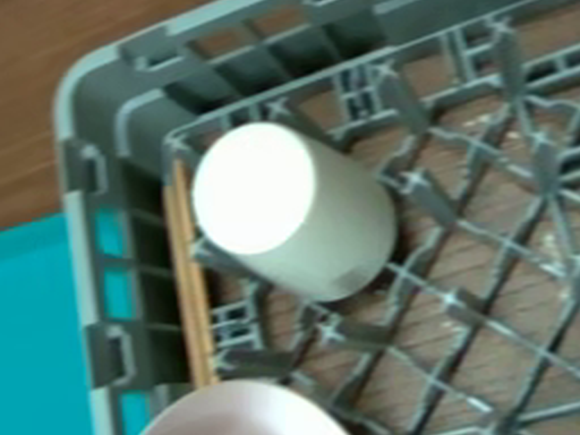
Prompt: What's nearer the camera in this picture, the point at (261, 80) or the point at (254, 266)?
Response: The point at (254, 266), by the look of it.

Prompt: What's nearer the camera in this picture, the point at (60, 125) or the point at (211, 413)?
Response: The point at (211, 413), by the look of it.

Prompt: how far away is the point at (513, 128) from the camera in this shot
Response: Approximately 37.7 cm.

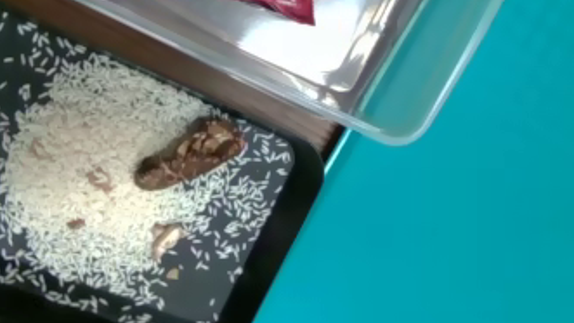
Prompt: What's nearer the camera in this picture, the point at (37, 66) or the point at (155, 301)?
Response: The point at (37, 66), by the look of it.

Prompt: how far away is the point at (58, 68) from the camera in this shot
Response: Approximately 34.5 cm.

